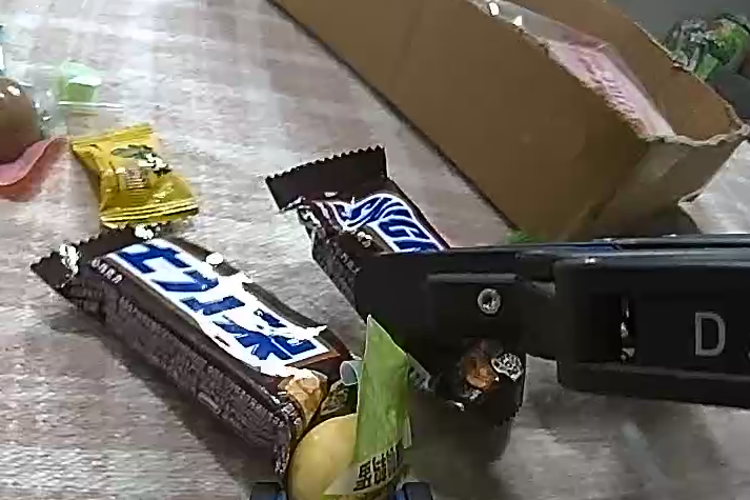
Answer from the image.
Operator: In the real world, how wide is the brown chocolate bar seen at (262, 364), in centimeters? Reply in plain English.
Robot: Width-wise, the brown chocolate bar seen at (262, 364) comes in at 2.9cm.
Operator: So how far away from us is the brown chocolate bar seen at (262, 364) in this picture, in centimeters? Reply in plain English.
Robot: From where the picture was taken, the brown chocolate bar seen at (262, 364) is about 12.6cm away.
